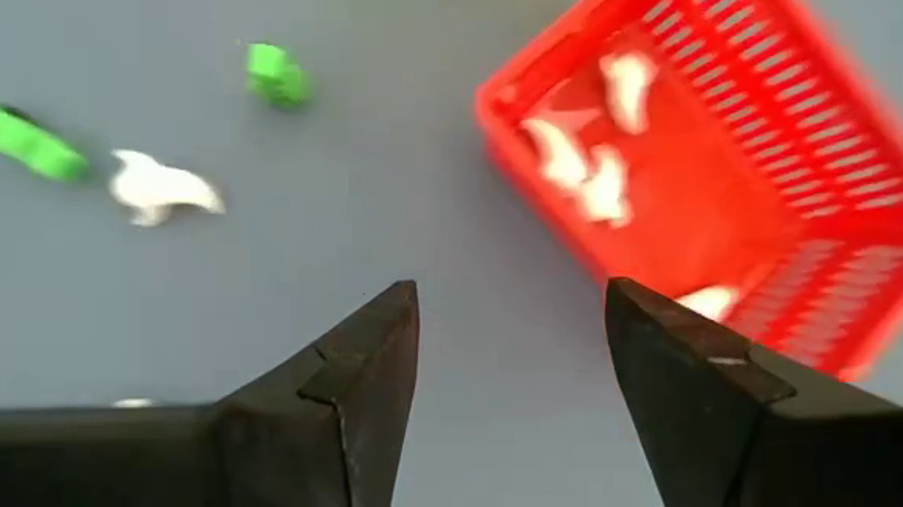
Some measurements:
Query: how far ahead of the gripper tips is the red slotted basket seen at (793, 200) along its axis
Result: I'd say 12 centimeters.
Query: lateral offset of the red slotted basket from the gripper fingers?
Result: I'd say 13 centimeters right.
